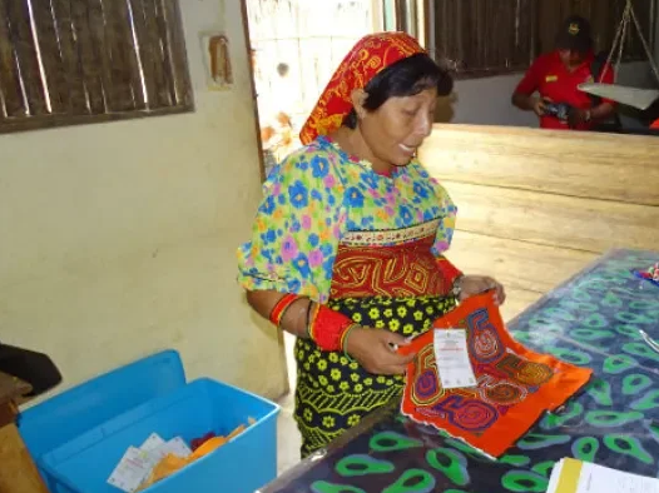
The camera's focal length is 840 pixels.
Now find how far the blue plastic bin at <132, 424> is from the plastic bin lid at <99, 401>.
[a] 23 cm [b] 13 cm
b

